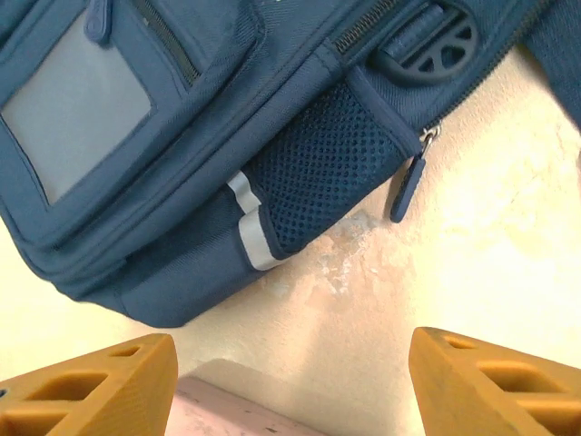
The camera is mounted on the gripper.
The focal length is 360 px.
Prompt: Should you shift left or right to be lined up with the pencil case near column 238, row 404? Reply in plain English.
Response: Left, no doubt.

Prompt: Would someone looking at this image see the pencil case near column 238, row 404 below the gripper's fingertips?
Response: Yes.

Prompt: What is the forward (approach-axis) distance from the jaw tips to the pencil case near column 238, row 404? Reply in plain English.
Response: 5.3 centimetres in the pointing direction.

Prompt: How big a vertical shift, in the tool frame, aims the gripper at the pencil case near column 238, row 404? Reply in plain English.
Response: About 9.5 centimetres down.

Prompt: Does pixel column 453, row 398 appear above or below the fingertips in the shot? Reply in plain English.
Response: In the shot, pixel column 453, row 398 is below the fingertips.

